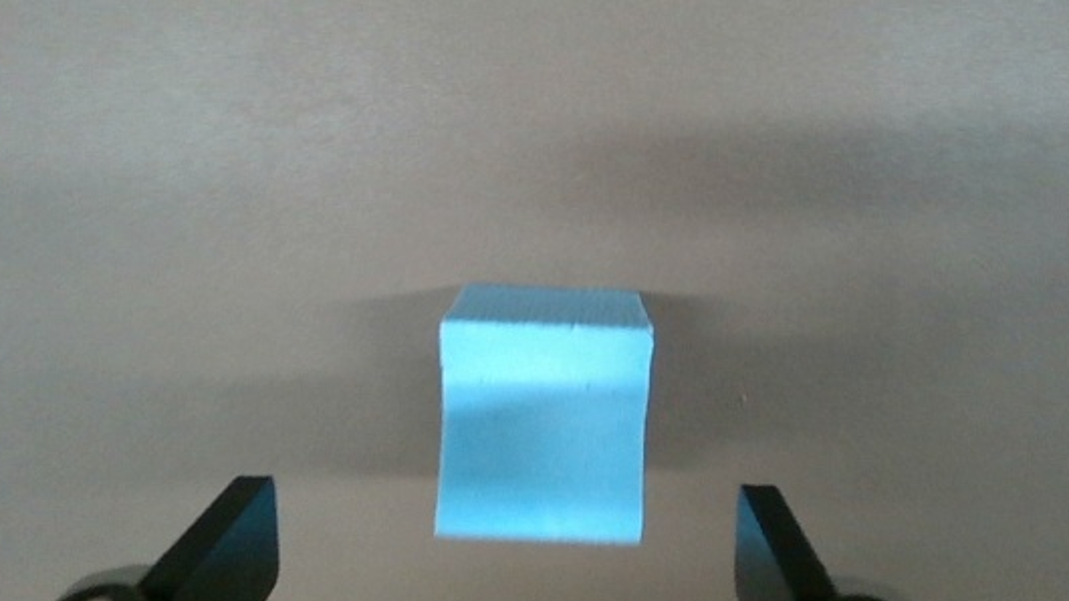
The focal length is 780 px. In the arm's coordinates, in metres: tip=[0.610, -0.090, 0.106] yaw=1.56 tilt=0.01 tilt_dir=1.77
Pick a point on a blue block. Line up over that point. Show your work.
Blue block: pixel (543, 366)
Going straight down, the gripper lands at: (516, 452)
Gap right in the picture ≈ 0.008 m
Gap up in the picture ≈ 0.023 m
Picture right, in the arm's axes = (cos(yaw), sin(yaw)) = (cos(1.56), sin(1.56)) = (0.011, 1.000)
Picture up, in the arm's axes = (-sin(yaw), cos(yaw)) = (-1.000, 0.011)
Move = gap right × picture right + gap up × picture up = 0.008 × (0.011, 1.000) + 0.023 × (-1.000, 0.011) = (-0.023, 0.008) m
Target = tip + move = (0.610, -0.090) + (-0.023, 0.008) = (0.587, -0.082) m
Distance to move = √((-0.023)² + 0.008²) = 0.024 m
Lined up already (within 0.02 m)? 0.024 ≥ 0.02, so no
